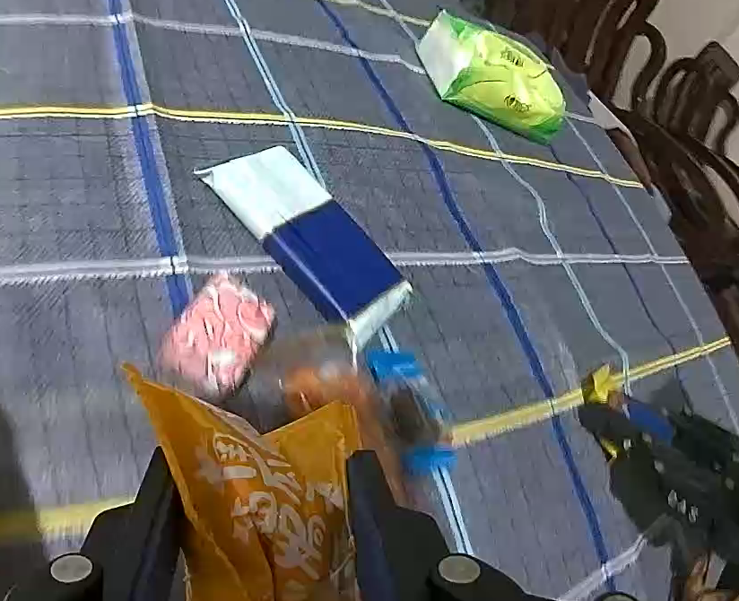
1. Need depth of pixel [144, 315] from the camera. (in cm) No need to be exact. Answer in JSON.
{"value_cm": 23}
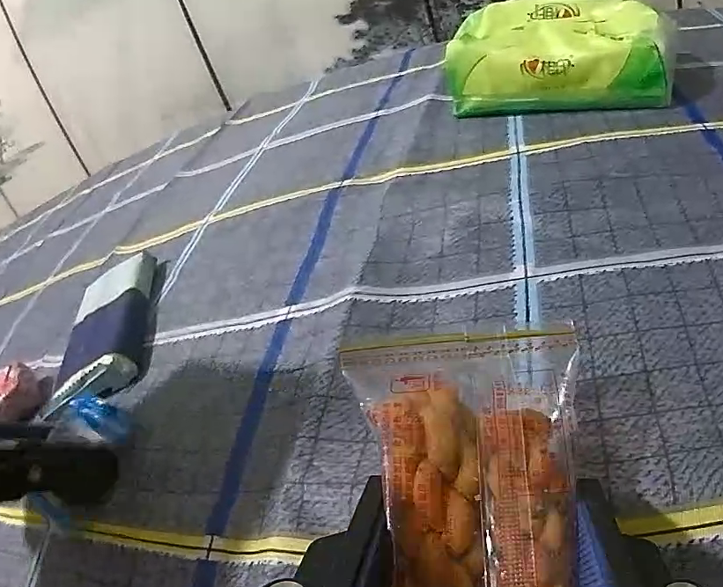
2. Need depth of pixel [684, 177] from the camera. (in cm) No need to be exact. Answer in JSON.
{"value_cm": 21}
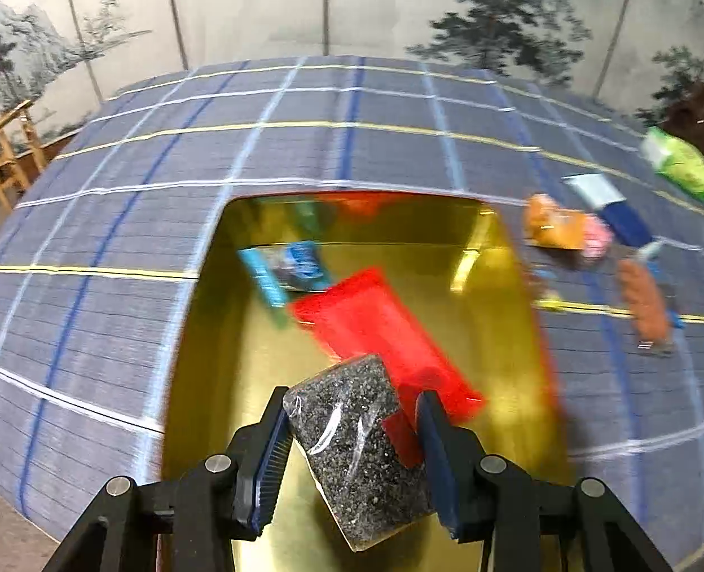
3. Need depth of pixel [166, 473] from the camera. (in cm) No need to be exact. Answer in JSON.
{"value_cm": 12}
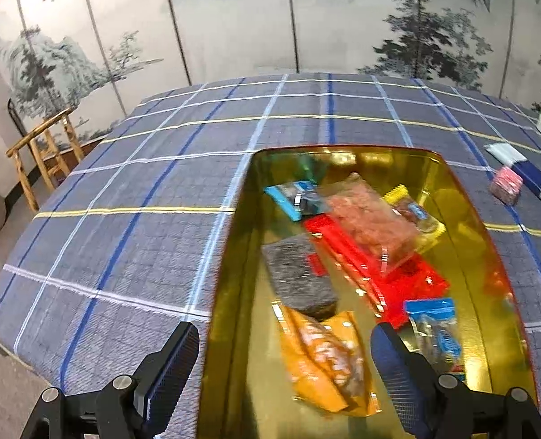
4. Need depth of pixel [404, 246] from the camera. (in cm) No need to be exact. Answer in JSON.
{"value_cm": 17}
